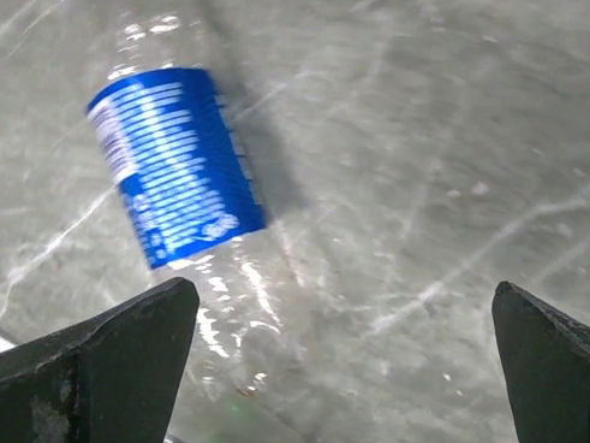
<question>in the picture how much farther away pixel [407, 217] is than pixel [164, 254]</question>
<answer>3.6 cm</answer>
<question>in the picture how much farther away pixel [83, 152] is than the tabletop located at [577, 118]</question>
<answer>5.3 cm</answer>
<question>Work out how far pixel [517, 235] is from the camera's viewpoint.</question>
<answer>25.0 cm</answer>
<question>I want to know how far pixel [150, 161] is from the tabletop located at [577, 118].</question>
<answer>19.6 cm</answer>
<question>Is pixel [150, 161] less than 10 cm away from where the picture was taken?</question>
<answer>nope</answer>
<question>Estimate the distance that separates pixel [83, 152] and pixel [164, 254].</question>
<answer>9.9 cm</answer>
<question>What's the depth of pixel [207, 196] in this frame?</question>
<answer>22.2 cm</answer>
